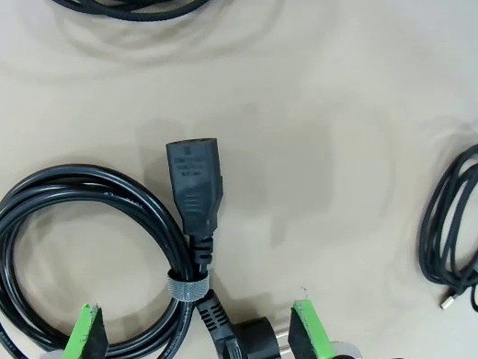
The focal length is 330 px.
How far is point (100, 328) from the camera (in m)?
0.133
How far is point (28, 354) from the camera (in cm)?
19.3
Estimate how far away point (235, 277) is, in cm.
19.3
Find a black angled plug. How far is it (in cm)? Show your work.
Pixel: (249, 351)
Edges: (215, 346), (270, 324)
Size in the image = √((270 − 215)² + (346 − 324)²) = 59 px
Actual size ≈ 3.4 cm
Distance from the camera = focal length × actual size / size in the image = 330 × 3.4 / 59 = 19.0 cm
